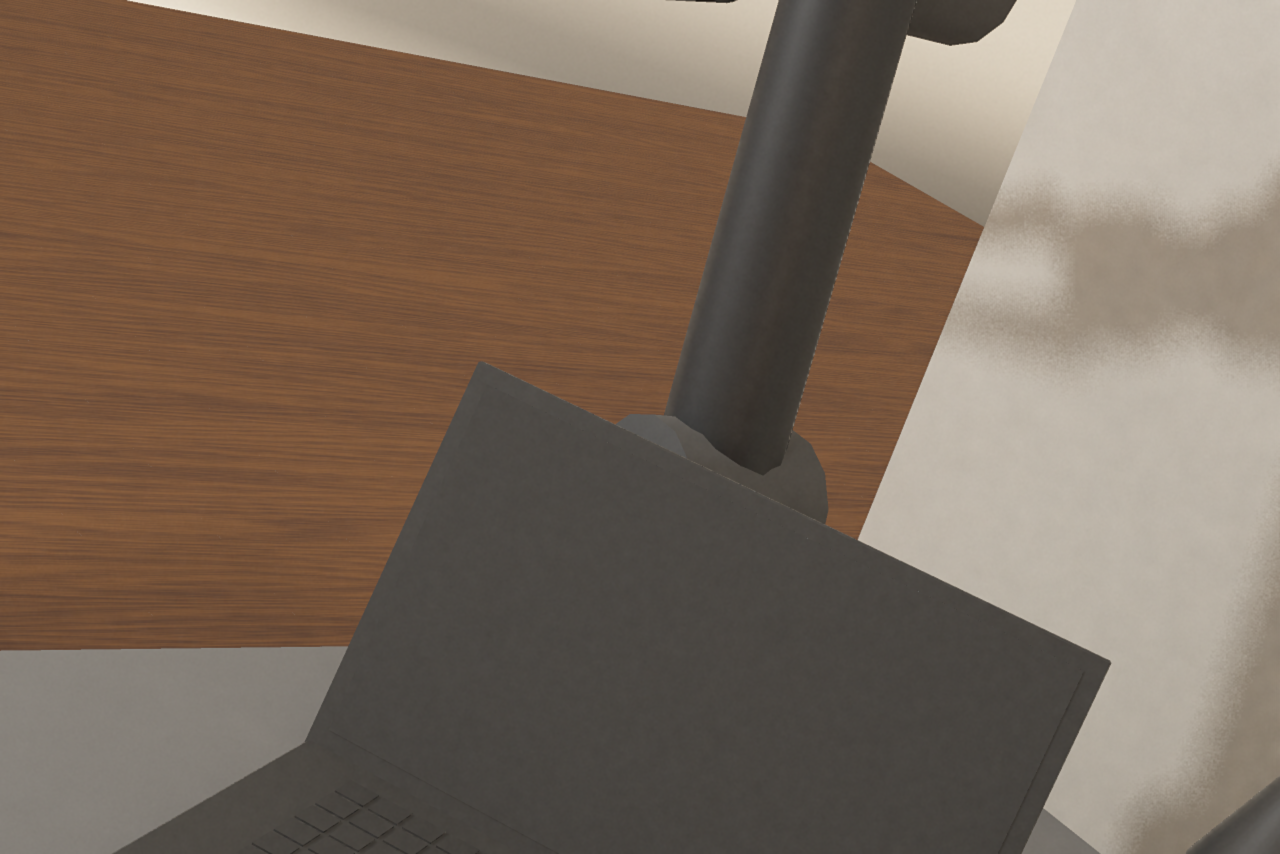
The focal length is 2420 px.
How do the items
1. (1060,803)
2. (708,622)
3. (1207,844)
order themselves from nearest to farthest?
(1207,844) → (708,622) → (1060,803)

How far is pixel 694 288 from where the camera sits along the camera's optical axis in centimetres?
496.4

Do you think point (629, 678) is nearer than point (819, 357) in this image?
Yes

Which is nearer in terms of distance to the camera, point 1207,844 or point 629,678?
point 1207,844

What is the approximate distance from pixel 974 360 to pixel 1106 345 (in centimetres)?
10.2

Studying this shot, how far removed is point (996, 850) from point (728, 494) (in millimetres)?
205

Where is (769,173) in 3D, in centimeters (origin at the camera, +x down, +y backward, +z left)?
(-12.2, -116.3, -6.2)

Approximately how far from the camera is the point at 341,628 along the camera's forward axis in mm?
2895

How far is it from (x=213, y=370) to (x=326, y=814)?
98.26 inches

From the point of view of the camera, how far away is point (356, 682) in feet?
3.890

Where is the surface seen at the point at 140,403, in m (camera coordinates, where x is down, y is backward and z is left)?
(-0.032, -3.343, 0.690)

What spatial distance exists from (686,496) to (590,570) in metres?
0.059

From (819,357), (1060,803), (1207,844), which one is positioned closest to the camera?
(1207,844)

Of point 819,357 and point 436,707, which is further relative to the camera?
point 819,357

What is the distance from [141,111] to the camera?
15.655 ft

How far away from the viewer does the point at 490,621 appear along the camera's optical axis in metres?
1.170

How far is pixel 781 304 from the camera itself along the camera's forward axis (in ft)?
3.848

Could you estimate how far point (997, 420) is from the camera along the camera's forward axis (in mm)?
1492

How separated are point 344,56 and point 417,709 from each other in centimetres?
486.4

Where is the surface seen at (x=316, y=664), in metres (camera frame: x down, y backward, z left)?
(0.127, -1.297, 0.173)

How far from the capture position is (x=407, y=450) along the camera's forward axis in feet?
11.575

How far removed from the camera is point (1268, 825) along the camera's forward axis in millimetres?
945

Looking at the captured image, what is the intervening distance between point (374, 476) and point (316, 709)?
2150 mm
